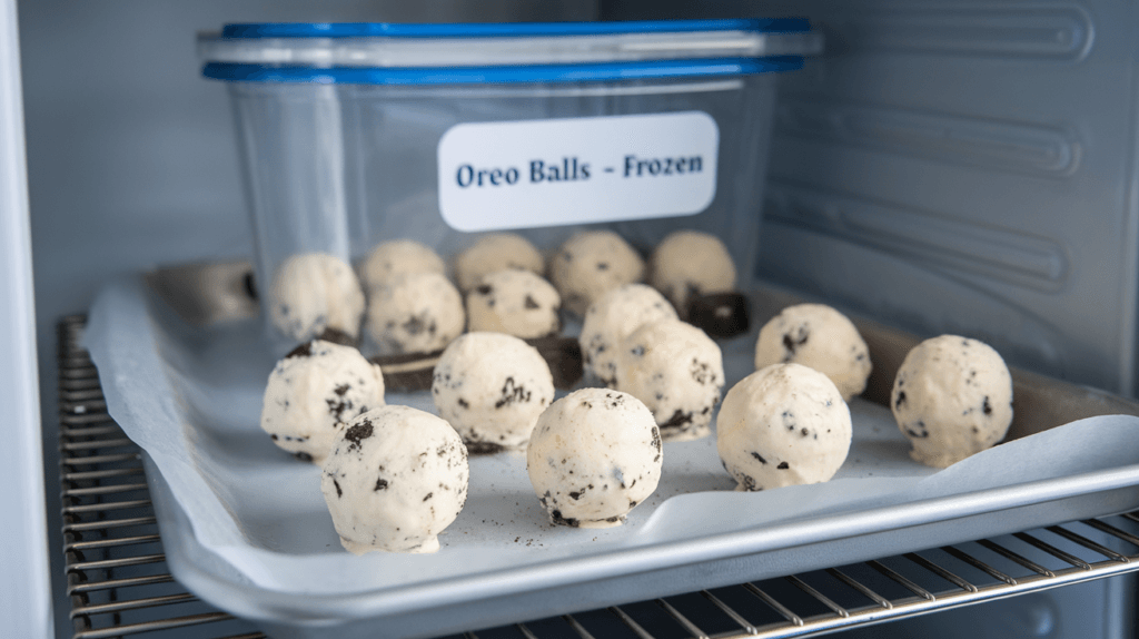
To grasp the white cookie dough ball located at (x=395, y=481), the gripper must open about 0.037 meters.
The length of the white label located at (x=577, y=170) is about 0.091 meters.
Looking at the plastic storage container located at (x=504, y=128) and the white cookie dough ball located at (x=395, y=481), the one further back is the plastic storage container.
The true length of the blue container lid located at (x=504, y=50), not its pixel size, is 0.196 meters.
